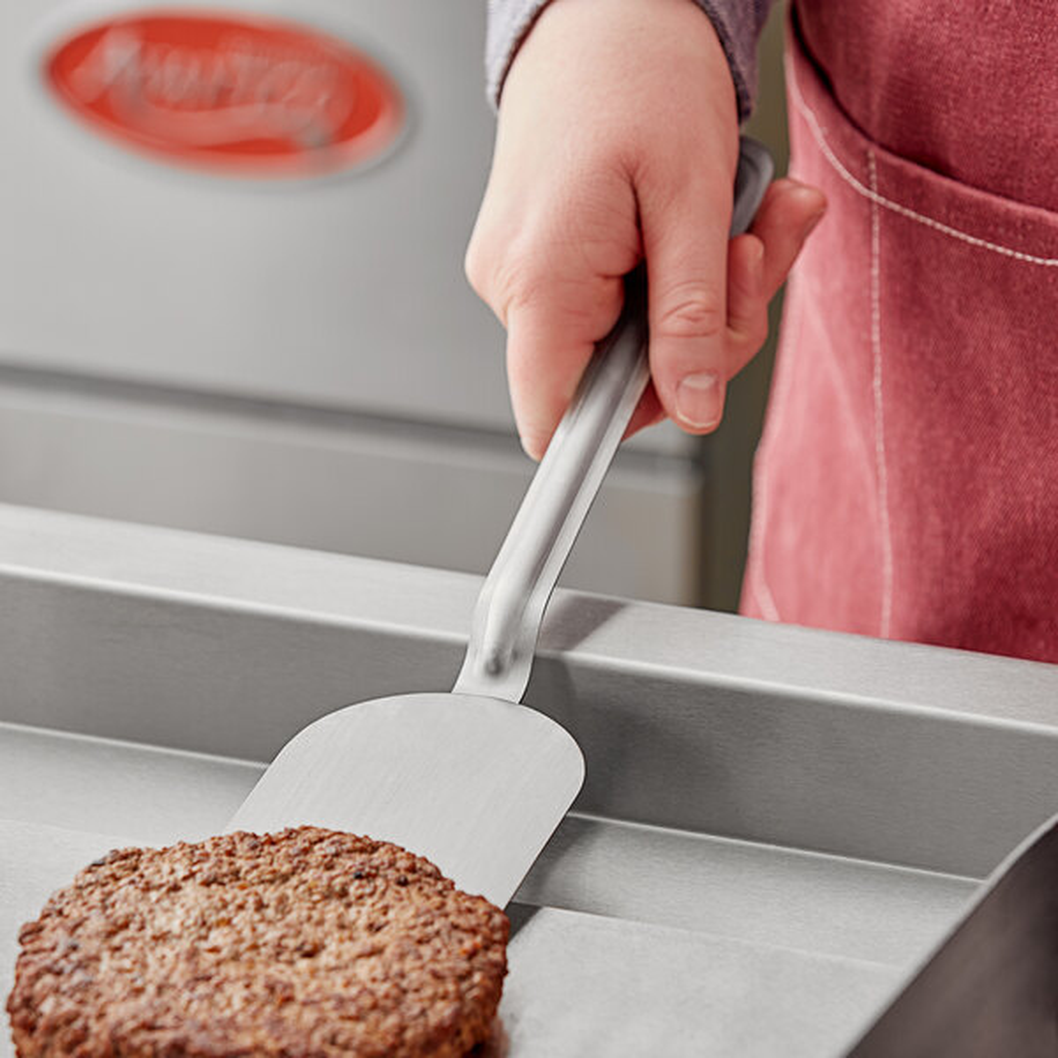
- Tell me the actual length of the metal handle seen at (572, 476).
Options: 15.0 cm | 10.5 cm
- 15.0 cm
- What is the maximum extent of the red oval logo?
Options: 16.2 cm | 9.2 cm | 5.2 cm | 28.5 cm
- 16.2 cm
- how far away is the metal handle seen at (572, 476) from the camera in this shot
Options: 59.7 cm | 36.7 cm
- 59.7 cm
